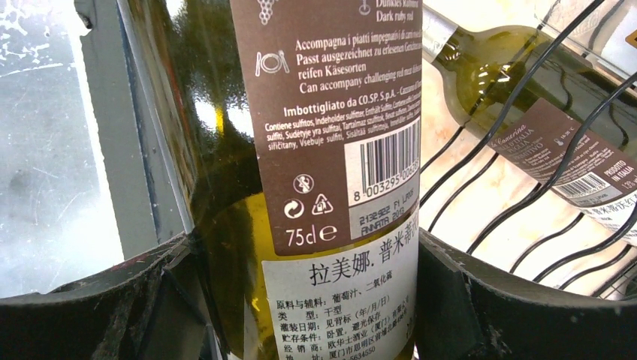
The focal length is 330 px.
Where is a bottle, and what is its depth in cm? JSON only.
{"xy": [279, 80], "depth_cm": 6.5}
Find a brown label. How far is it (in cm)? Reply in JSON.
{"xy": [330, 50], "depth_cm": 6.5}
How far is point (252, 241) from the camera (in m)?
0.08
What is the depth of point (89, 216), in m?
0.39
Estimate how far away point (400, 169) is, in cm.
8.4
